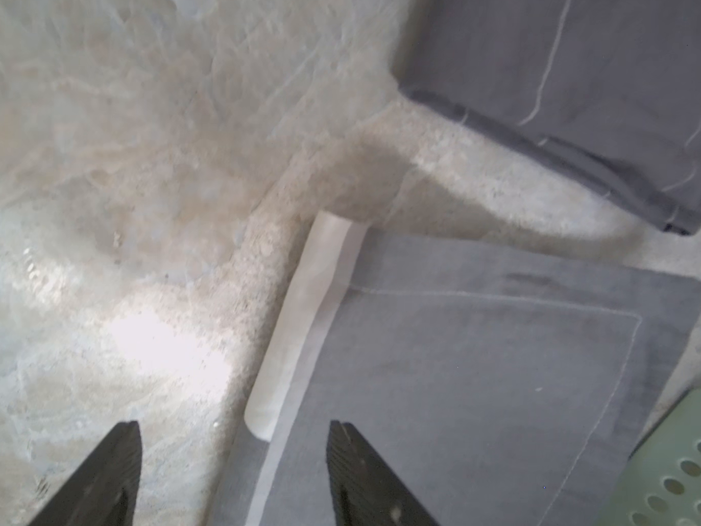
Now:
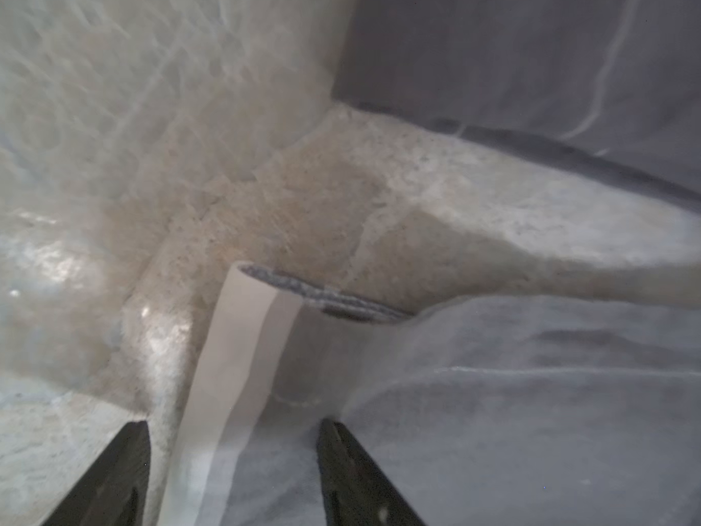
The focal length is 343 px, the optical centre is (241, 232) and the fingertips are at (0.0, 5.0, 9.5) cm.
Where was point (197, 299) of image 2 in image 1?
[296, 216]
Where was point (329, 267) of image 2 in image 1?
[379, 204]
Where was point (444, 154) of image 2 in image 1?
[453, 136]
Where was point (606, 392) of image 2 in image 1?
[547, 318]
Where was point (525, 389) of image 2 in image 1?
[497, 311]
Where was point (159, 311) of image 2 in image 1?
[271, 221]
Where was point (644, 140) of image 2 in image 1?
[565, 127]
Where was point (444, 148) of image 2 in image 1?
[453, 132]
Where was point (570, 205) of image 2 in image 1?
[525, 181]
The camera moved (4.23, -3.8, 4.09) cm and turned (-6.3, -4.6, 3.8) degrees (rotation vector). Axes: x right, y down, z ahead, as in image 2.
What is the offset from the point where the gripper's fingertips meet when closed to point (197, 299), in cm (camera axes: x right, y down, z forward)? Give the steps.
In image 1: (296, 216)
Lens distortion: small
Without the rotation = (296, 216) rotated by (6.3, 4.6, -3.8) degrees = (323, 173)
Disparity in x = 323 - 197 = 126 px
Pixels from centre = 323 - 241 = 82 px
Depth = (focal length × move right - pixels from centre × move ahead) / disparity = (343 × 4.23 - 82 × 4.09) / 126 = (1450.89 - 335.38) / 126 = 1115.51 / 126 = 8.9 cm
Right of the camera = (x - centre x) × depth / focal length = (197 - 241) × 8.9 / 343 = -1.1 cm
Down from the camera = (y - centre y) × depth / focal length = (299 - 232) × 8.9 / 343 = 1.7 cm
Offset = (right, down, depth) - fingertips = (-1.1, 1.7, 8.9) - (0.0, 5.0, 9.5) = (-1.1, -3.3, -0.6) cm
If I closed now, would that point be between the fingertips? no
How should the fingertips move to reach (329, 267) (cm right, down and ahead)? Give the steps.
In image 1: (379, 204)
Lens distortion: small
Without the rotation = (379, 204) rotated by (6.3, 4.6, -3.8) degrees = (411, 153)
Disparity in y = 153 - 267 = -114 px
Pixels from centre = 153 - 232 = -79 px
Depth = (focal length × move down - pixels from centre × move ahead) / disparity = (343 × (-3.8) - (-79) × 4.09) / (-114) = (-1303.4 - (-323.11)) / (-114) = -980.29 / (-114) = 8.6 cm
Right of the camera = (x - centre x) × depth / focal length = (329 - 241) × 8.6 / 343 = 2.2 cm
Down from the camera = (y - centre y) × depth / focal length = (267 - 232) × 8.6 / 343 = 0.9 cm
Offset = (right, down, depth) - fingertips = (2.2, 0.9, 8.6) - (0.0, 5.0, 9.5) = (2.2, -4.1, -0.9) cm
If I closed now, would that point be between the fingertips? no
